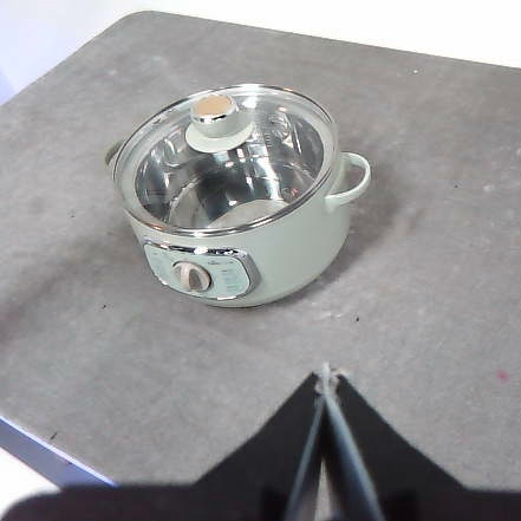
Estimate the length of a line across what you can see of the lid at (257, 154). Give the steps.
Real span ≈ 23.2 cm
Opposite edges: (115, 180), (335, 141)
Apparent span = √((335 - 115)² + (180 - 141)²) = 223 px
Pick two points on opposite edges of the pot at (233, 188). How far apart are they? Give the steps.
Real span ≈ 21.9 cm
Opposite edges: (140, 241), (338, 148)
Apparent span = √((338 - 140)² + (241 - 148)²) = 219 px
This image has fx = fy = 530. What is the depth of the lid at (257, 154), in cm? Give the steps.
Distance from the camera = focal length · real span / apparent span = 530 · 23.2 / 223 = 55.1 cm
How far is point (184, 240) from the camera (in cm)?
49.8
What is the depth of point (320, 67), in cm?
87.6
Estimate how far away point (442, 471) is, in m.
0.084
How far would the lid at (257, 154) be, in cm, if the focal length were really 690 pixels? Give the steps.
Distance from the camera = focal length · real span / apparent span = 690 · 23.2 / 223 = 71.8 cm
